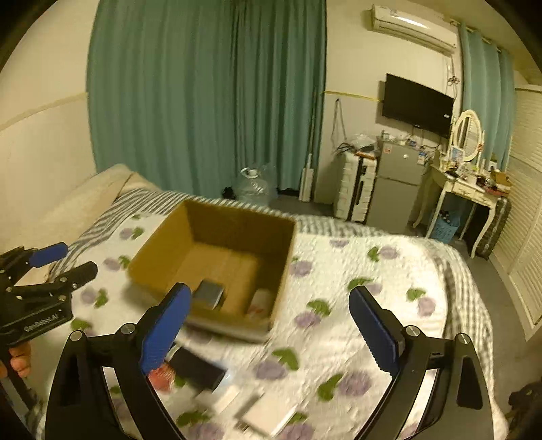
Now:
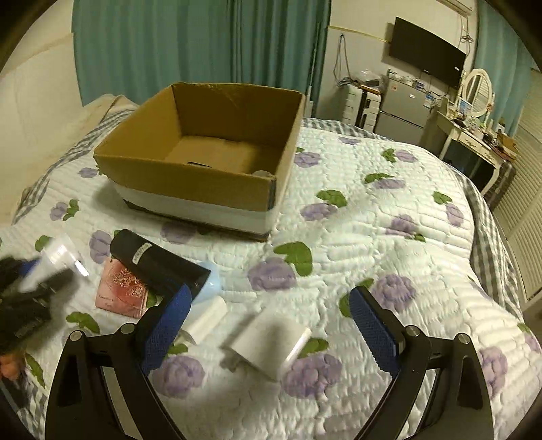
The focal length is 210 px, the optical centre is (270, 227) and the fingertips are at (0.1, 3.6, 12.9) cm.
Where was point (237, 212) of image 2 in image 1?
[245, 332]
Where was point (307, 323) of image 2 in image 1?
[294, 402]
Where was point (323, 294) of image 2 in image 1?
[307, 383]
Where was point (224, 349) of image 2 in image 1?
[237, 418]
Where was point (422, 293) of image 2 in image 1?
[376, 385]
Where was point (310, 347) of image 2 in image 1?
[295, 418]
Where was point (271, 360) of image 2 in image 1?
[268, 426]
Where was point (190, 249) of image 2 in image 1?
[209, 349]
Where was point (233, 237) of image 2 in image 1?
[242, 341]
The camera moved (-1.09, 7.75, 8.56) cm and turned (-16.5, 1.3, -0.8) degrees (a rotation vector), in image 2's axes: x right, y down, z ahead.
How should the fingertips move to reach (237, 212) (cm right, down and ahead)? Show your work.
In image 1: (245, 332)
Lens distortion: too large to triangulate
Depth by eye ≈ 19.7 cm
Right of the camera = (x − centre x) × depth ÷ focal length = (237 − 270) × 19.7 ÷ 210 = -3.1 cm
Down from the camera = (y − centre y) × depth ÷ focal length = (212 − 227) × 19.7 ÷ 210 = -1.4 cm
From the fingertips = (right, down, depth) − fingertips = (-3.1, -1.4, 19.7) − (0.1, 3.6, 12.9) = (-3.2, -5.0, 6.8) cm
Between the fingers? no
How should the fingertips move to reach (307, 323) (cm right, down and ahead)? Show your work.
In image 1: (294, 402)
Lens distortion: too large to triangulate
Depth by eye ≈ 17.9 cm
Right of the camera ≈ 3.5 cm
Down from the camera ≈ 9.0 cm
From the fingertips = (right, down, depth) − fingertips = (3.5, 9.0, 17.9) − (0.1, 3.6, 12.9) = (3.4, 5.4, 5.0) cm
Between the fingers? no
